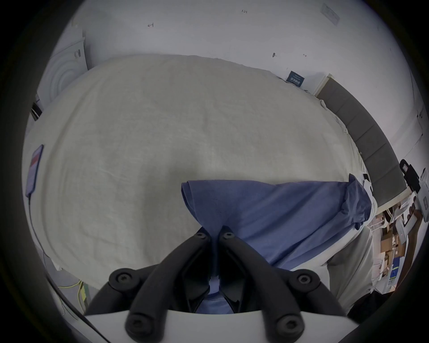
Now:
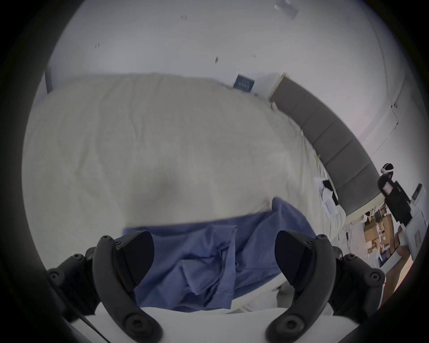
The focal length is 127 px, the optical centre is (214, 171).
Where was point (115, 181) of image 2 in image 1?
[258, 146]
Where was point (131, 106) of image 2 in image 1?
[229, 85]
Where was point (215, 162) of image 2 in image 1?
[311, 144]
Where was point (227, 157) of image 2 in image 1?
[315, 142]
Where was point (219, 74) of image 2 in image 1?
[275, 68]
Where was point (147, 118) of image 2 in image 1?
[252, 98]
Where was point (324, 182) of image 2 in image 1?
[364, 175]
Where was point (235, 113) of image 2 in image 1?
[304, 107]
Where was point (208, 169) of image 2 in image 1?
[309, 148]
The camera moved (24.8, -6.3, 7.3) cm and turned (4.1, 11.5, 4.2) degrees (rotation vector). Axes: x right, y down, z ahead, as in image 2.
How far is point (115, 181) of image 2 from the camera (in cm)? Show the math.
In image 1: (258, 146)
Lens distortion: too large to triangulate
Depth by eye ≈ 21.6 cm
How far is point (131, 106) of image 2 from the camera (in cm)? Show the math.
In image 1: (229, 85)
Lens distortion: too large to triangulate
Depth by eye ≈ 35.5 cm
